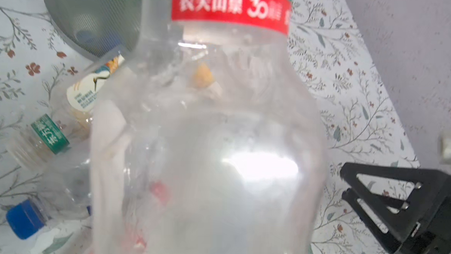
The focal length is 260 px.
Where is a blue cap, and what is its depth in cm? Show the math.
Location: (22, 217)
Opposite edges: (16, 205), (33, 234)
Apparent size = sqrt((33 - 16)^2 + (234 - 205)^2) = 34 px
Real size ≈ 2.9 cm
Depth = focal length * real size / apparent size = 260 * 2.9 / 34 = 22.2 cm
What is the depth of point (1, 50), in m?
0.32
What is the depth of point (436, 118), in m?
0.56
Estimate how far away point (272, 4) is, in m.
0.06
